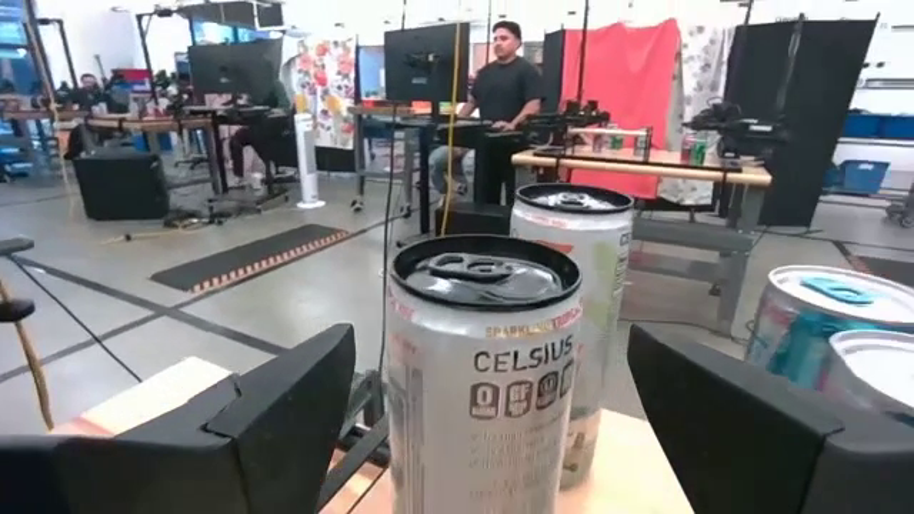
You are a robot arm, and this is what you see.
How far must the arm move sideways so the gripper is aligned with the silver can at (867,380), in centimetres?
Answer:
Right: 9.6cm
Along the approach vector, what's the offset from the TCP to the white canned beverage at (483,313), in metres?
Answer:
0.010m
